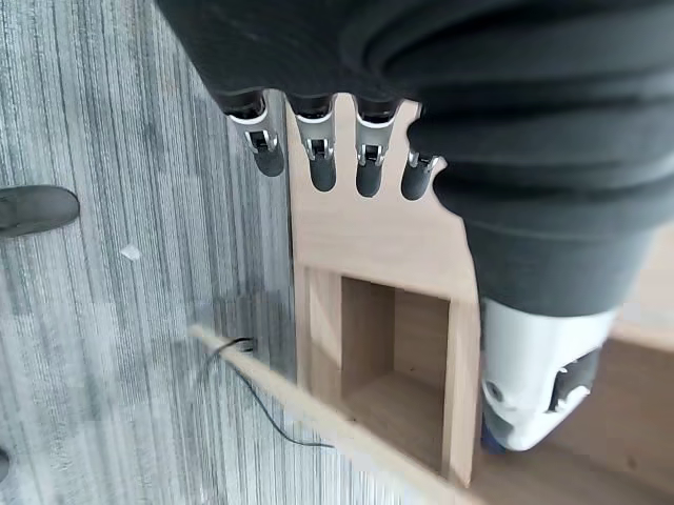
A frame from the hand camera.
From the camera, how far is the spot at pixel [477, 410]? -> 56.5cm
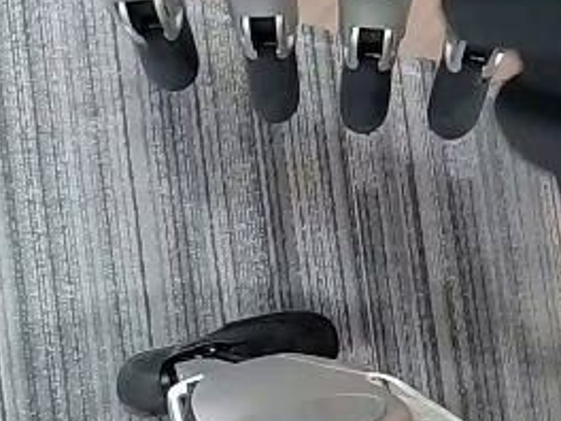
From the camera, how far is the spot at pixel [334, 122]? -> 59.7cm
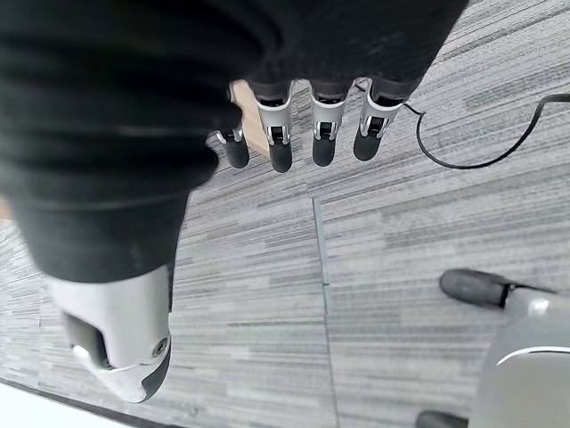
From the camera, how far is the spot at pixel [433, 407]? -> 55.4cm
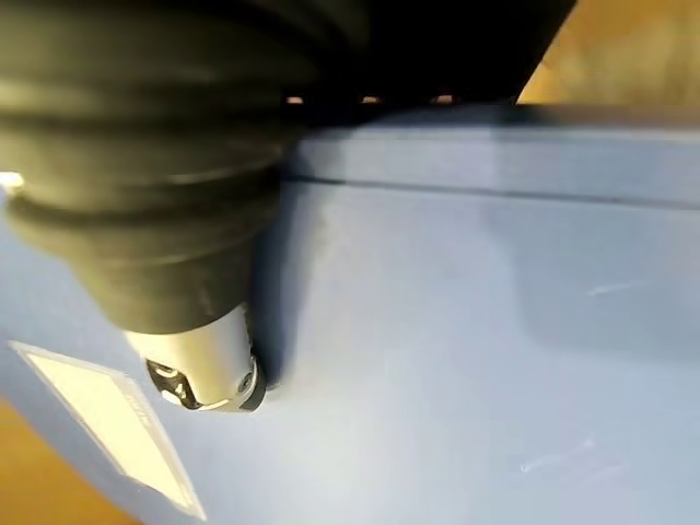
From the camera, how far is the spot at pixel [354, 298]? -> 8.8cm
